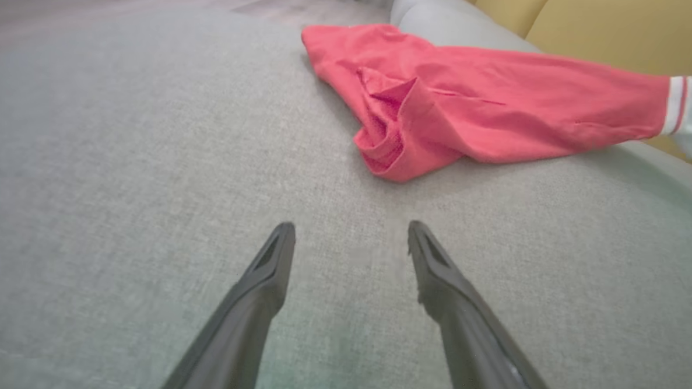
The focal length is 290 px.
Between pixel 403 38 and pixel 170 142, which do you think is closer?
pixel 170 142

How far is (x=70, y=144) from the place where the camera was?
0.502 ft

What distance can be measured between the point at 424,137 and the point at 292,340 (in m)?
0.140

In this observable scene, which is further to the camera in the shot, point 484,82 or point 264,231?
point 484,82

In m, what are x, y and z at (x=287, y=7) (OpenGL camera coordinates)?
(-0.423, 1.360, -2.115)

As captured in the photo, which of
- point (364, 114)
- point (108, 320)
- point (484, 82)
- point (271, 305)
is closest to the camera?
point (271, 305)

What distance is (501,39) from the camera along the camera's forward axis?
35.30 inches

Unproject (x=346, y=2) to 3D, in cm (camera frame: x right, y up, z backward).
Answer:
(0.0, 188.7, -286.1)

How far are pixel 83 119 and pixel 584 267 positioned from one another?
31.9cm

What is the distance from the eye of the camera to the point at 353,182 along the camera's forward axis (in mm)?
176

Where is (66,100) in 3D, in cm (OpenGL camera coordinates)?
(-17.6, 6.0, -17.7)

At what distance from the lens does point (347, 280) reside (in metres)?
0.135

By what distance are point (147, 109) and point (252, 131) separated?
0.068m

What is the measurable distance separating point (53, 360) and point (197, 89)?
180mm

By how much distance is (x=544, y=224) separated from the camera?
18.7 cm

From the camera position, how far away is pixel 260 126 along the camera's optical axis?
194 mm

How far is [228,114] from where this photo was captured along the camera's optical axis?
0.645 feet

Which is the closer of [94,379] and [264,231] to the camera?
[94,379]

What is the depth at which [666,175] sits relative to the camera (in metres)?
0.307

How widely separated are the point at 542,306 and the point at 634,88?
255 mm

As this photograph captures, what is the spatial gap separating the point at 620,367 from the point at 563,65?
290mm

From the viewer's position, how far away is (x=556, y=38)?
1.157m

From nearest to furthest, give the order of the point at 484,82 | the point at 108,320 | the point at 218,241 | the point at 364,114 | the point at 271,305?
the point at 271,305 < the point at 108,320 < the point at 218,241 < the point at 364,114 < the point at 484,82
